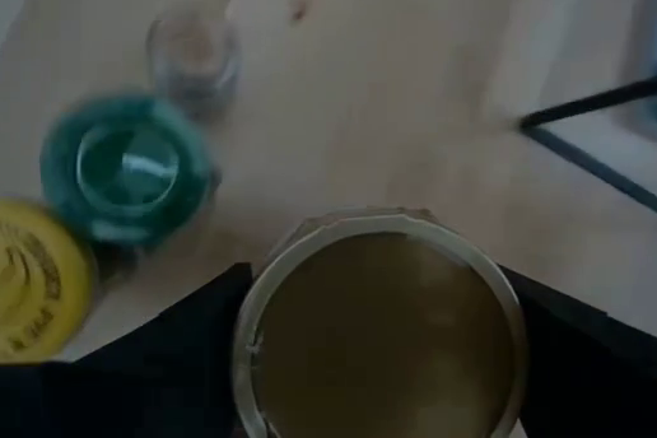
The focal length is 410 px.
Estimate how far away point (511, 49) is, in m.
0.293
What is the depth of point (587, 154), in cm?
31.1
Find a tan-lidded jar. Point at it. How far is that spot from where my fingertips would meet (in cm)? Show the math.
Where the fingertips would meet: at (368, 280), depth ≈ 10.9 cm
Tan-lidded jar: at (380, 336), depth ≈ 7.9 cm
Ahead = object depth - fingertip depth = 7.9 - 10.9 = -3.0 cm
Right of the fingertips ≈ -0.1 cm
Down from the fingertips ≈ 0.6 cm
Straight-line distance = √(ahead² + right² + down²) = √((-3.0)² + (-0.1)² + 0.6²) = 3.1 cm
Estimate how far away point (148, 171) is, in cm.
12.1
